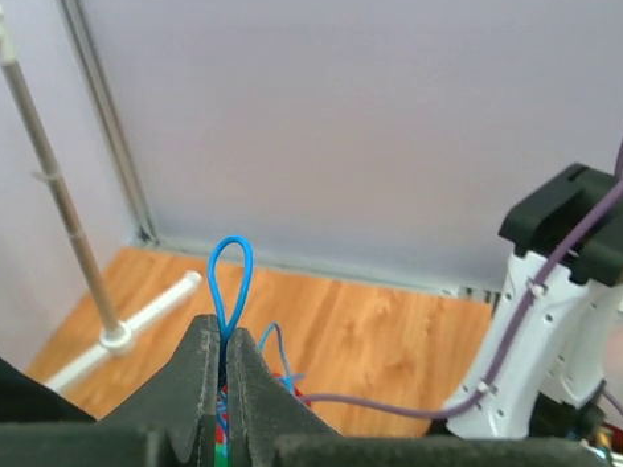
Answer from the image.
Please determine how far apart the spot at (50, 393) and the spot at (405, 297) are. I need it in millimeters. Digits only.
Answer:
663
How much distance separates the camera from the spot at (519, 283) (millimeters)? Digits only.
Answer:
475
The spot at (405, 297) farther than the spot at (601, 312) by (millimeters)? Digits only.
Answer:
434
